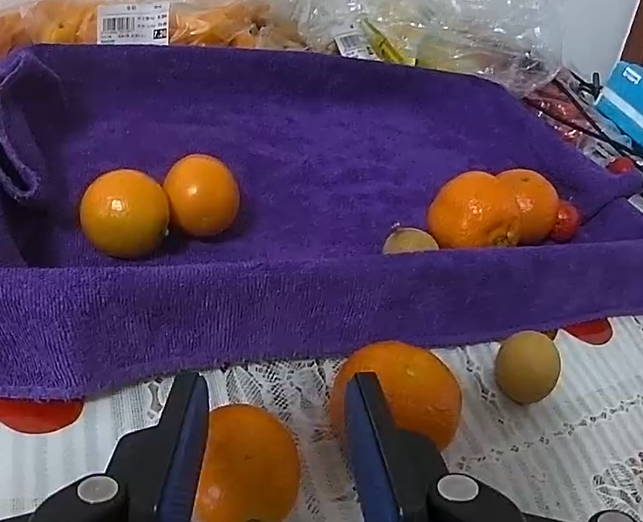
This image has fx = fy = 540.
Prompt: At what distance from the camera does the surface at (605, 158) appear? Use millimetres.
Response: approx. 407mm

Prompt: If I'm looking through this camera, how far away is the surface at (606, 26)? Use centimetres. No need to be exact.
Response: approx. 61cm

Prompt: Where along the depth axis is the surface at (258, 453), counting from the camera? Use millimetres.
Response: approx. 127mm

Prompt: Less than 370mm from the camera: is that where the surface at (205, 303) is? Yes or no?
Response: yes

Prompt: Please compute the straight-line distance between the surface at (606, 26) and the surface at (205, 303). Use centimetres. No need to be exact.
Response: approx. 71cm

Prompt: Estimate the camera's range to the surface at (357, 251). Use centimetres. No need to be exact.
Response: approx. 24cm

